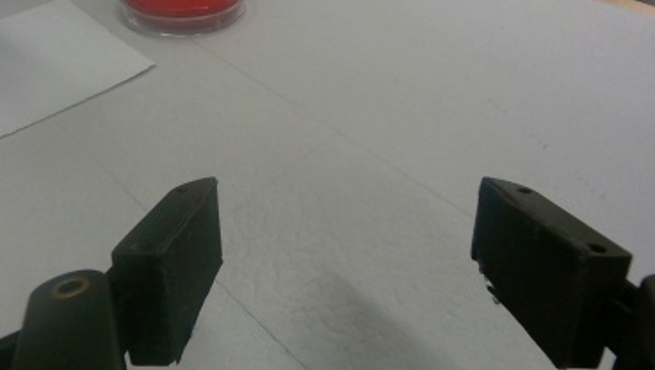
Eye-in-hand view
Looking at point 146,160 and point 534,130, the one further back is point 534,130.
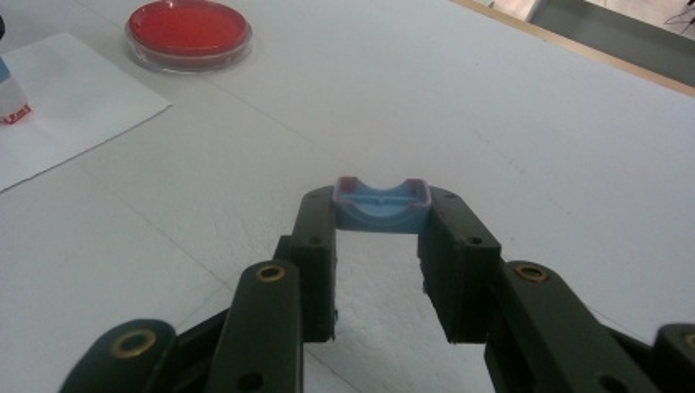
Looking at point 430,161 and point 436,333, the one further back is point 430,161.
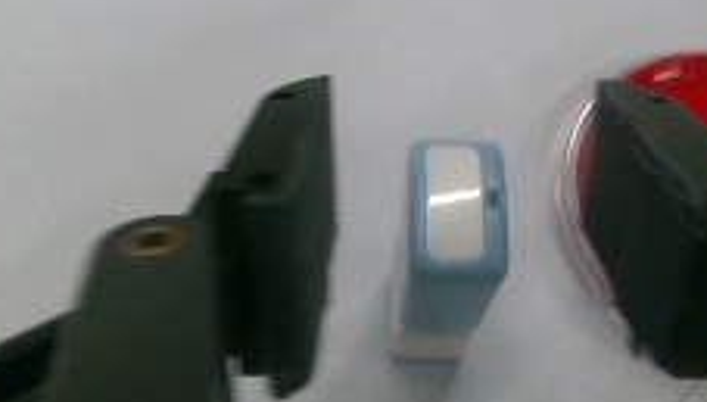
Looking at point 608,328 and point 328,57, the one further back is point 328,57.
